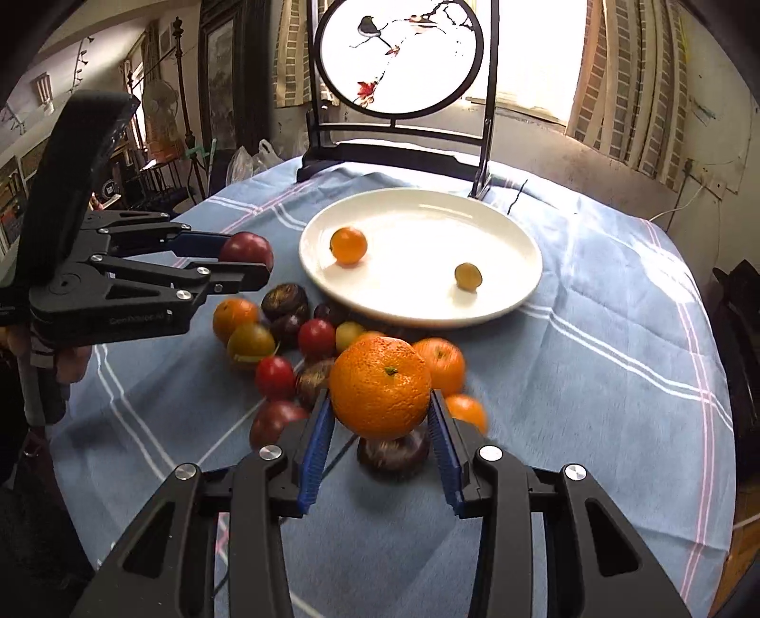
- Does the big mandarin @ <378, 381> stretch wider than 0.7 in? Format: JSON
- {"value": true}
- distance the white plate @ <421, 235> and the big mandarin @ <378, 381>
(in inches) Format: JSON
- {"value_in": 10.7}
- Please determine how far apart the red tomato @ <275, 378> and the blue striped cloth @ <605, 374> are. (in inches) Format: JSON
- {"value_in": 10.8}
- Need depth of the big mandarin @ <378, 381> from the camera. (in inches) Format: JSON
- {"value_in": 4.2}
